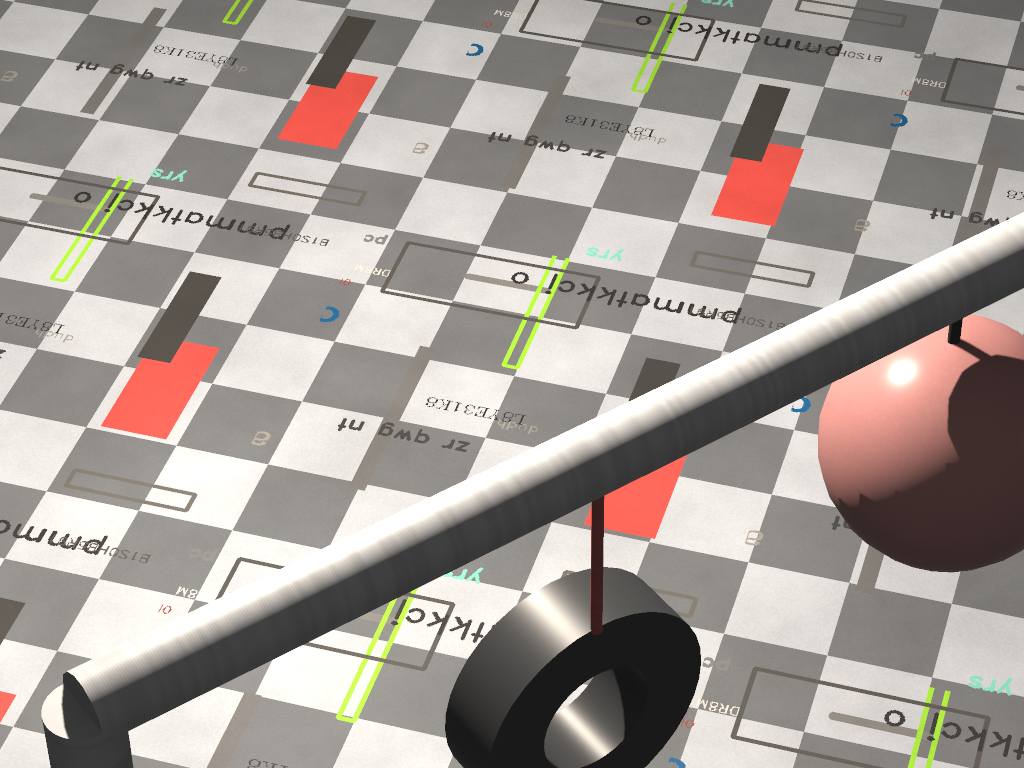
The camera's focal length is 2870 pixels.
In terms of distance to the camera, which is greater: the ball located at (932, 449) or pixel (693, 462)? pixel (693, 462)
does the camera sit more than 2 m from pixel (617, 716) no
Pixel (645, 547): how much farther than pixel (694, 651)? Use m. A rough figure will do. ~0.24 m
Tell me how far it is between the ball located at (932, 449) and pixel (227, 11). Use m. A rough figure will do. ~0.57 m
Range to pixel (621, 210)? Use m. A rough figure will do. ~1.10 m
Please compute the straight-line distance between pixel (694, 651) and pixel (645, 547). Use m. A rough figure will do. ~0.24 m
In this picture, how far from the camera is pixel (47, 64)? Use m. A rough figure will do. ~1.18 m
